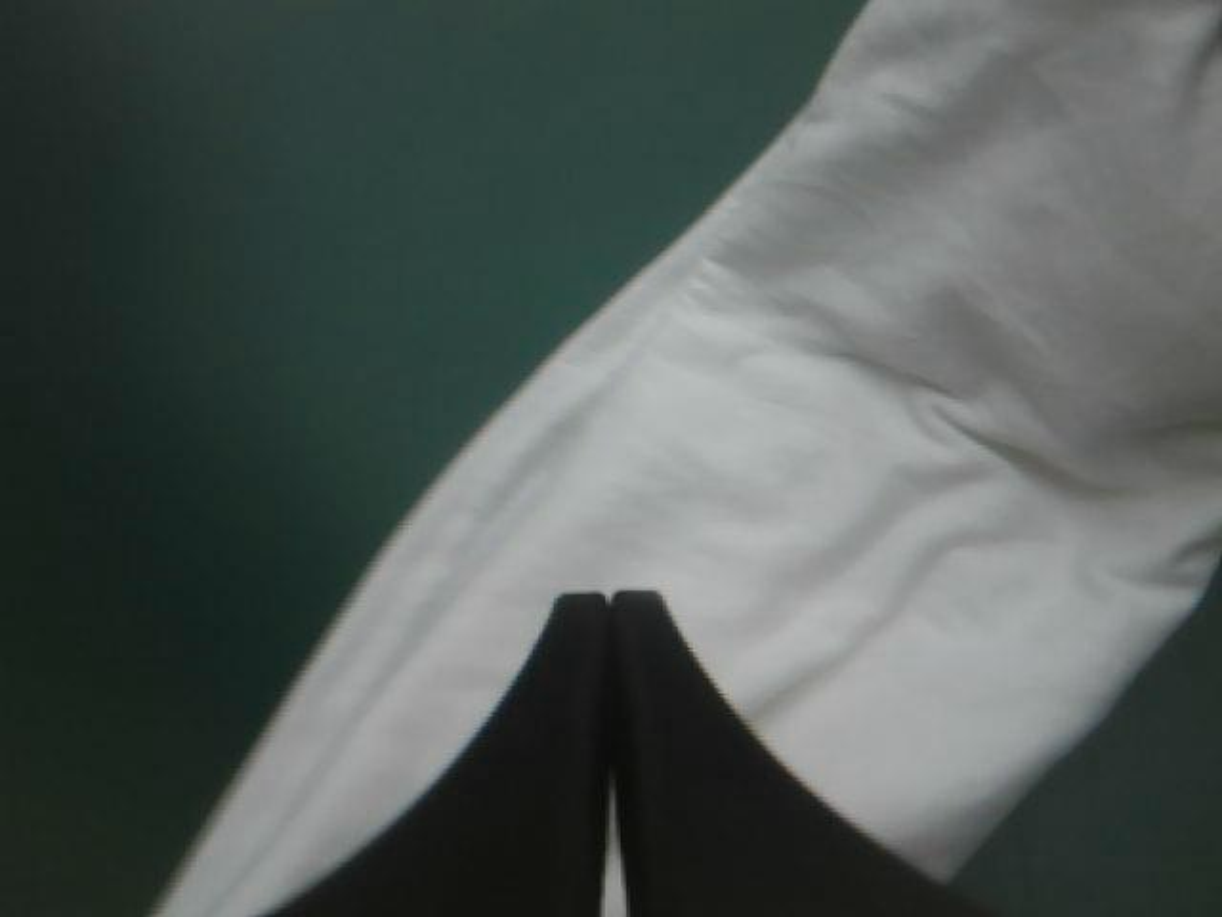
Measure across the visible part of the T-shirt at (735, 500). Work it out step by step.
Real size: about 16.8 cm
Edge pixels: (564, 345), (1037, 775)
Size in the image = sqrt((1037 - 564)^2 + (775 - 345)^2) = 639 px
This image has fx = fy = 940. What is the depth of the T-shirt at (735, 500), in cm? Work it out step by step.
Distance = focal length * real size / size in the image = 940 * 16.8 / 639 = 24.7 cm
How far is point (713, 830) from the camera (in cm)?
6.8
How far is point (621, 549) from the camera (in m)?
0.263
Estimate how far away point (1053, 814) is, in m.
0.226
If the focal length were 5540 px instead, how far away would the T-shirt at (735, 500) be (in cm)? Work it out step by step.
Distance = focal length * real size / size in the image = 5540 * 16.8 / 639 = 145.7 cm
